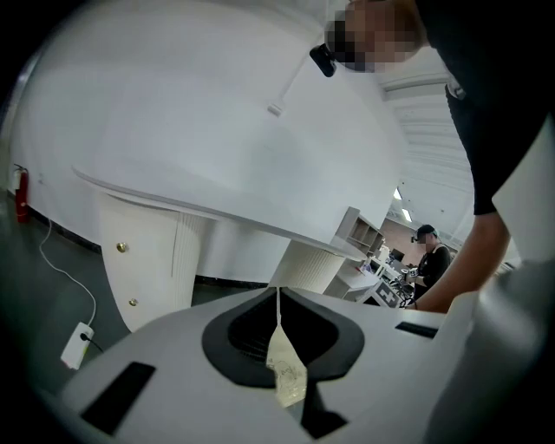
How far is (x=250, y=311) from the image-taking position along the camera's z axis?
70mm

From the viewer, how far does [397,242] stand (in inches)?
133.56

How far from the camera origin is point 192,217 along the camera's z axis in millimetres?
333

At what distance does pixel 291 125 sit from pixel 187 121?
2.039ft

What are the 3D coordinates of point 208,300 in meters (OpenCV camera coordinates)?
(-0.487, 0.555, 0.791)

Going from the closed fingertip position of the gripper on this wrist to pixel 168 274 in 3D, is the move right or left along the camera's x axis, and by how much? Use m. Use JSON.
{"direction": "left", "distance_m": 0.345}

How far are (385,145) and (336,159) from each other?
0.859 m

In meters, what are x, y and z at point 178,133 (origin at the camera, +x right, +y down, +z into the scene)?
(-0.533, -0.486, 0.523)

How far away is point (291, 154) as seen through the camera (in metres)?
0.803

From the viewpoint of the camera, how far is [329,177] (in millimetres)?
970

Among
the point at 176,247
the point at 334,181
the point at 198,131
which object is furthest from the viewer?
the point at 334,181

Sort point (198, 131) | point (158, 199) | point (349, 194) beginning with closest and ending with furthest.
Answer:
point (158, 199) < point (198, 131) < point (349, 194)

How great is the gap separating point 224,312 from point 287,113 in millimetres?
983

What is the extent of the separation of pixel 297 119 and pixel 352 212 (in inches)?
35.35

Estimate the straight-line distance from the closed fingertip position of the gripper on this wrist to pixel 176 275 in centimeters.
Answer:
43.4

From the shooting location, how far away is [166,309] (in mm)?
351

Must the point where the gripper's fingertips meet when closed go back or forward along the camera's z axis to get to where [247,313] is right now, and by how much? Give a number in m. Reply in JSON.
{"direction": "back", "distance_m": 0.042}

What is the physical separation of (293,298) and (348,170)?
1.224 meters

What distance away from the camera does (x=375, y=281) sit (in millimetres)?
1256

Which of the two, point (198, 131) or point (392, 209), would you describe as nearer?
point (198, 131)

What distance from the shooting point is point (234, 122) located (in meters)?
0.616

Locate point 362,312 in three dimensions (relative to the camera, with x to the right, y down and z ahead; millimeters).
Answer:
(51, 54, 61)

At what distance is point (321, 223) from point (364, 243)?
747 mm

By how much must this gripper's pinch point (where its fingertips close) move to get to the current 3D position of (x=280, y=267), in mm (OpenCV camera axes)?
(11, 179, 548)

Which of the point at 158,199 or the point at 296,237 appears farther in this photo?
the point at 296,237

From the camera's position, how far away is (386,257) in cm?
252.1

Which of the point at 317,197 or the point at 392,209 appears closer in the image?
the point at 317,197
